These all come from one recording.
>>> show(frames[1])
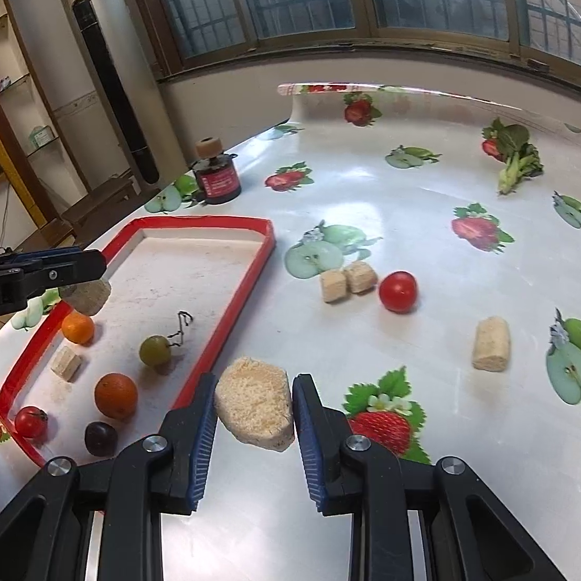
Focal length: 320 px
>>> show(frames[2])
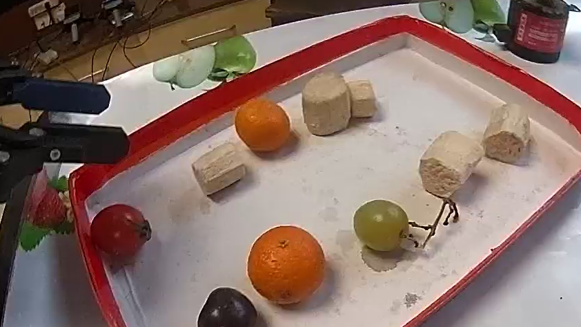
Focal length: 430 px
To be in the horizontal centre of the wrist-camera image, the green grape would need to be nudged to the left.
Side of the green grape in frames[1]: left.
